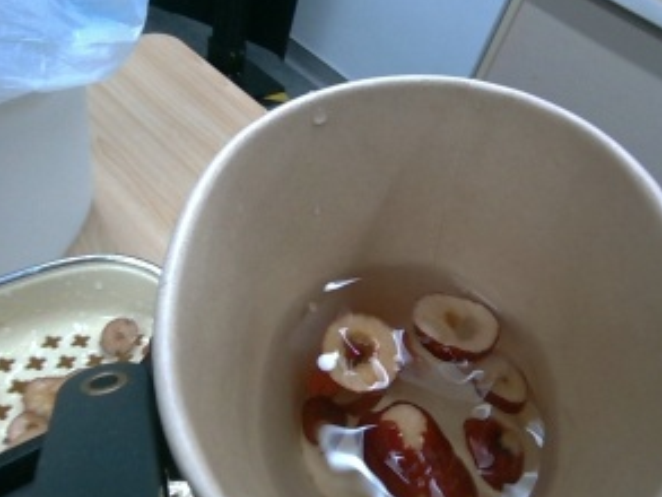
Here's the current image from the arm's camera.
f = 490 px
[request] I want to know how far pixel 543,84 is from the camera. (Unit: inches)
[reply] 52.6 in.
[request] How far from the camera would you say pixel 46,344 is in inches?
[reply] 8.7 in.
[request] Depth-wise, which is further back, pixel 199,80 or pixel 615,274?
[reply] Pixel 199,80.
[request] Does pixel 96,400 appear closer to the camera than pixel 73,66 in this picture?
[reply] Yes.
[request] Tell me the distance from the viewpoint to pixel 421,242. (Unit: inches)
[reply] 5.1 in.
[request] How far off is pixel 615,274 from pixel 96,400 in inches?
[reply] 3.3 in.
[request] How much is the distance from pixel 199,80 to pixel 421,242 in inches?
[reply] 20.5 in.
